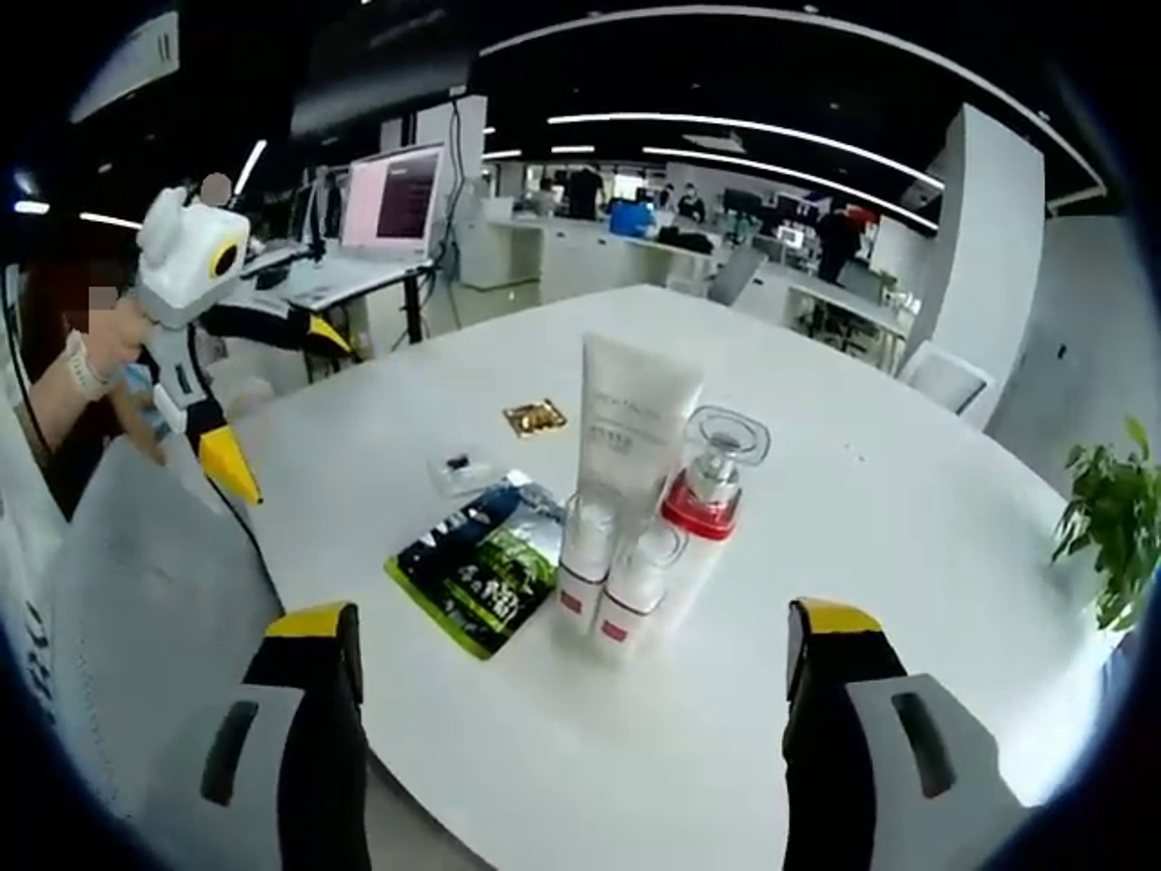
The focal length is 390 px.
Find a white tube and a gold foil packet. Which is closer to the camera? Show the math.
White tube: pixel (643, 394), depth ≈ 17.4 cm
Gold foil packet: pixel (534, 418), depth ≈ 46.0 cm
Depths: 17.4 < 46.0
Closer: white tube
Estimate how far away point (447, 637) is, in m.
0.228
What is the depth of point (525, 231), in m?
3.297
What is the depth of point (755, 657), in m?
0.223
